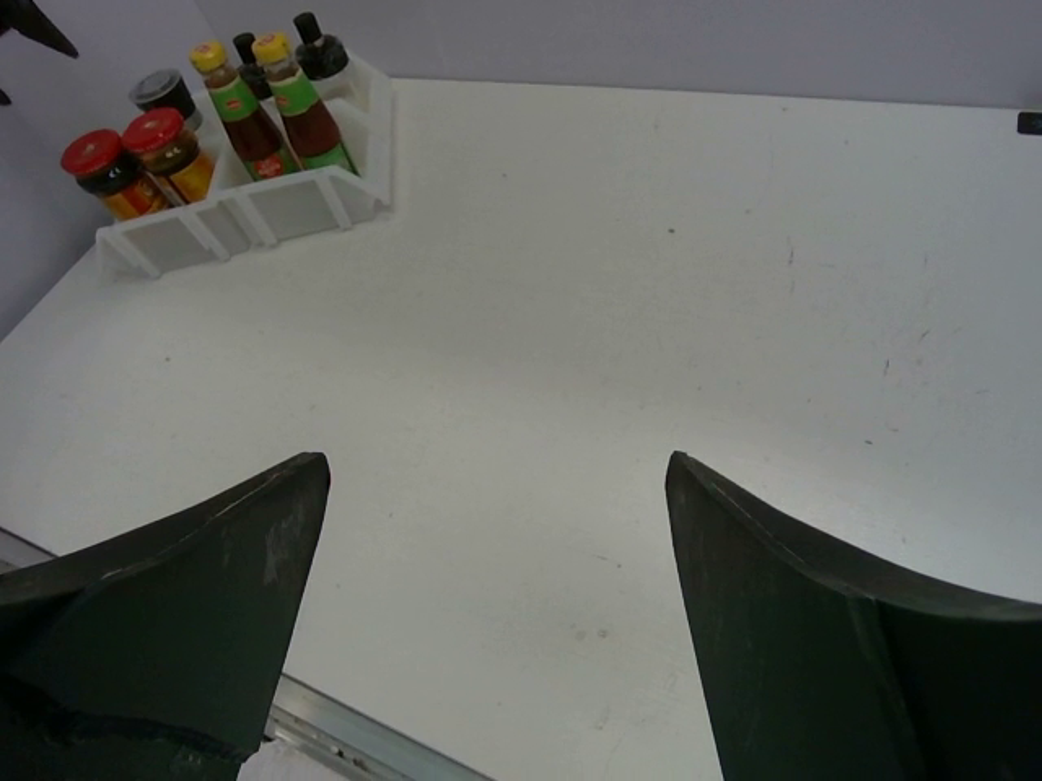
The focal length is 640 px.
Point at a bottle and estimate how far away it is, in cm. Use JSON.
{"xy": [254, 137], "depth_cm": 65.4}
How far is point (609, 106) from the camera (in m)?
0.731
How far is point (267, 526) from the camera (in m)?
0.117
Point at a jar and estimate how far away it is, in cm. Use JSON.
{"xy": [95, 158], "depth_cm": 64.8}
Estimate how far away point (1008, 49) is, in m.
0.568
